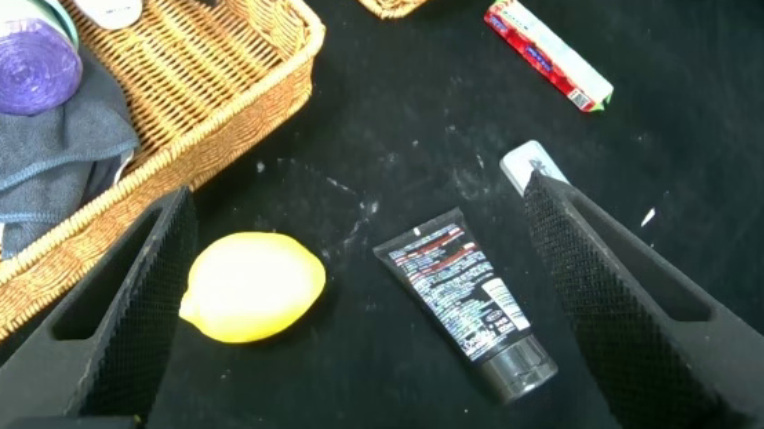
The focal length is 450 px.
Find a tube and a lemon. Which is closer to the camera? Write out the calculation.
Tube: pixel (435, 258), depth ~ 31.5 cm
Lemon: pixel (257, 277), depth ~ 25.5 cm
Comparison: 25.5 < 31.5
Closer: lemon
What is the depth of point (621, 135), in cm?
39.2
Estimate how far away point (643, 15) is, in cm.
44.7
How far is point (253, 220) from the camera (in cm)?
32.2
